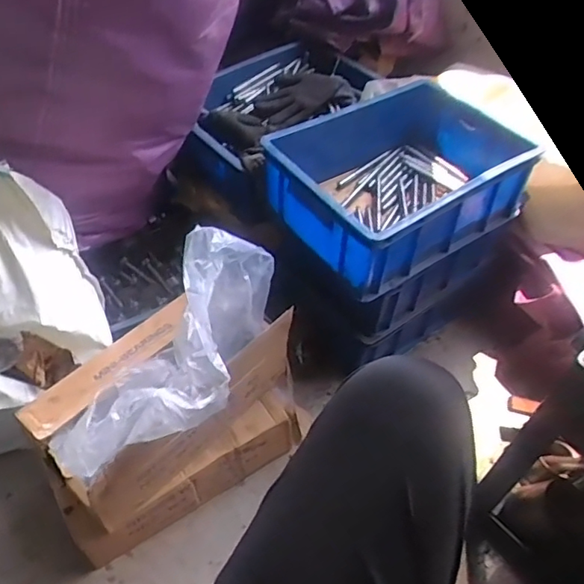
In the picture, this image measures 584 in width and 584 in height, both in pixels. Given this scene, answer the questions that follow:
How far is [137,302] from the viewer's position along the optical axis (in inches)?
44.67

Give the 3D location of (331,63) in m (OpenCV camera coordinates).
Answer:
(0.087, -0.495, 1.213)

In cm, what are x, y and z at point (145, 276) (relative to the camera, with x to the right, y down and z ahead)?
(-30.5, -3.2, 116.0)

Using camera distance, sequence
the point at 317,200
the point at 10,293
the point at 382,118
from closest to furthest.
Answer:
the point at 10,293, the point at 317,200, the point at 382,118

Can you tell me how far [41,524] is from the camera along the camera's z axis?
3.123 feet

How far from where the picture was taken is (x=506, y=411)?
1025 millimetres

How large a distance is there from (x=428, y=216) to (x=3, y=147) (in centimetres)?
67.4

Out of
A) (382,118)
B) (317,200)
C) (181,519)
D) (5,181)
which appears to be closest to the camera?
(5,181)

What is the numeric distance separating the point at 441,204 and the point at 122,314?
2.136ft

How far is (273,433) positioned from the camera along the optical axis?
0.942m

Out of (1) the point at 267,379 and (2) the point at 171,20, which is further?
(1) the point at 267,379

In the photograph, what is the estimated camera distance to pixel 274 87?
1199mm

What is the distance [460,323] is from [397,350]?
0.144 meters

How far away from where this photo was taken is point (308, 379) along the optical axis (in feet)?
3.634

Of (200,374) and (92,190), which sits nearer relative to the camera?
(200,374)

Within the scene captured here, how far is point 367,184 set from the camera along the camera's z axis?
107.2cm

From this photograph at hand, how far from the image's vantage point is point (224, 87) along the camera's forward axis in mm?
1205

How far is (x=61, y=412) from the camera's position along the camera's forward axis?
0.772 metres

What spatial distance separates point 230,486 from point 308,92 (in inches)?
31.41

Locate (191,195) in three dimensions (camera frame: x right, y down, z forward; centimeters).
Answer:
(-20.3, -19.5, 112.8)

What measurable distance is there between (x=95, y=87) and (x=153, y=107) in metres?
0.096

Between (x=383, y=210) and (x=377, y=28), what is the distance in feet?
1.356

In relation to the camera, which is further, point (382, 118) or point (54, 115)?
point (382, 118)
